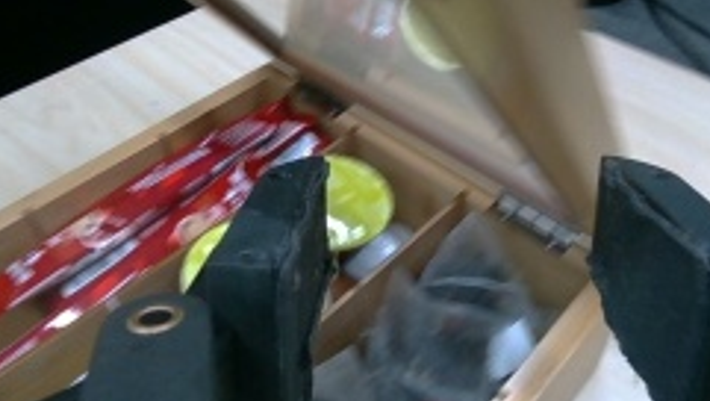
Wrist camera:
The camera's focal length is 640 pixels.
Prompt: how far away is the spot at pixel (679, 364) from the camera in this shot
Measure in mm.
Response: Around 72 millimeters

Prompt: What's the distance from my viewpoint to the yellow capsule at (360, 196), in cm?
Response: Around 29.4 centimeters

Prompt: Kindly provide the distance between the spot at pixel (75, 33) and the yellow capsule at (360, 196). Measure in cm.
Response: Around 66.5 centimeters

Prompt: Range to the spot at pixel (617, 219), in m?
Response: Around 0.086 meters

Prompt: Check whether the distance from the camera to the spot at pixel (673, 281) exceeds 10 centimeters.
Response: No

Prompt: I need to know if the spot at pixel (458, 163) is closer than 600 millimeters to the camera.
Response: Yes

